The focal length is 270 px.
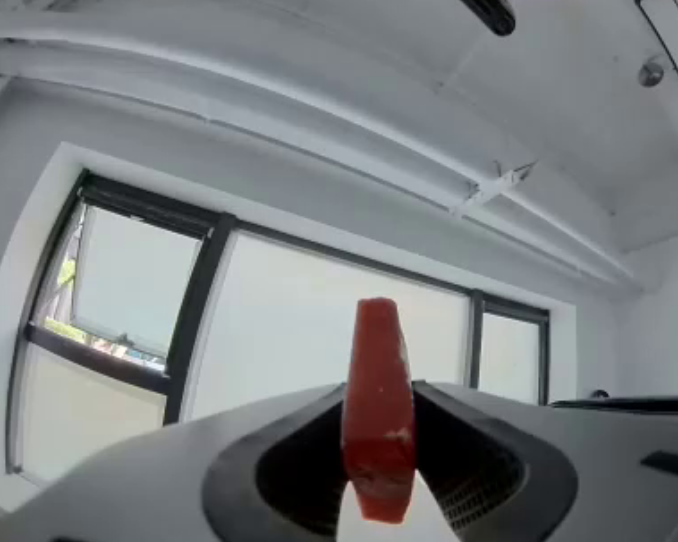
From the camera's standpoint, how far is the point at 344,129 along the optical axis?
3.153 feet

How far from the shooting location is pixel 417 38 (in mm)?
1263

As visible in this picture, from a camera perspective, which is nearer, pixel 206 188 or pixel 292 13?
pixel 206 188

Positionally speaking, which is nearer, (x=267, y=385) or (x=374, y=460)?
(x=374, y=460)

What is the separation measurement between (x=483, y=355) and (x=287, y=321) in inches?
51.58

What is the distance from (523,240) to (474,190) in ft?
1.717

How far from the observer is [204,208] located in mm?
1325

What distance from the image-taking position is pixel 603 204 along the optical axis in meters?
1.994

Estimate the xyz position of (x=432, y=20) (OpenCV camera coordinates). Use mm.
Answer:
(479, -1442, 1128)

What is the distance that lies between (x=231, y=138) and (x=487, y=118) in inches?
69.15

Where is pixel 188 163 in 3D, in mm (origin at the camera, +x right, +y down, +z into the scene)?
(-667, -454, 1085)

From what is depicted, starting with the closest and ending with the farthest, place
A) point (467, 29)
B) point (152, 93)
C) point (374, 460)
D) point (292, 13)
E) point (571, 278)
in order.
1. point (374, 460)
2. point (152, 93)
3. point (467, 29)
4. point (292, 13)
5. point (571, 278)

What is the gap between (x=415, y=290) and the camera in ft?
5.391

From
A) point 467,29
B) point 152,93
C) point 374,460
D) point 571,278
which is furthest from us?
point 571,278

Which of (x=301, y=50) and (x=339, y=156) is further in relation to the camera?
(x=301, y=50)

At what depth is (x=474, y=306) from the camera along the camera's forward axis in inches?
65.16

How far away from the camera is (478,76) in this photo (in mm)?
1358

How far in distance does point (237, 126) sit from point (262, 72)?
1.175 feet

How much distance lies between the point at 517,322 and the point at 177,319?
7.208 ft

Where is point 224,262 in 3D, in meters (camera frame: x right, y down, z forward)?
(-0.577, -0.041, 1.343)

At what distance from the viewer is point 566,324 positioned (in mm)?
1692

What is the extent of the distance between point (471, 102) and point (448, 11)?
26.83 inches

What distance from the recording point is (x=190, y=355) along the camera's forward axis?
1.166m
